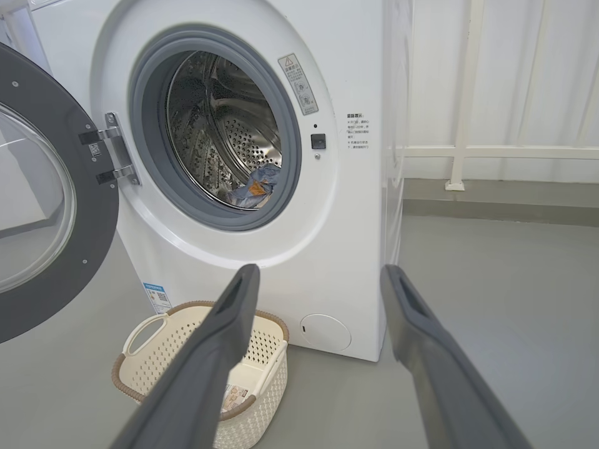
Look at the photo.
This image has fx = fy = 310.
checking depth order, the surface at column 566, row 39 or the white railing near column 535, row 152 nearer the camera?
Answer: the surface at column 566, row 39
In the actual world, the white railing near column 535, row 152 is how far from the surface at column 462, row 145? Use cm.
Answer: 24.8 centimetres
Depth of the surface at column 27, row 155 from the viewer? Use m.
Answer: 0.430 metres
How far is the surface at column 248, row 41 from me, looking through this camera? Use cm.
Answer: 40.3 centimetres
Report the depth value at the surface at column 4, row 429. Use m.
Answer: 0.569 metres
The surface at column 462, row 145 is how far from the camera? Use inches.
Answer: 42.5 inches
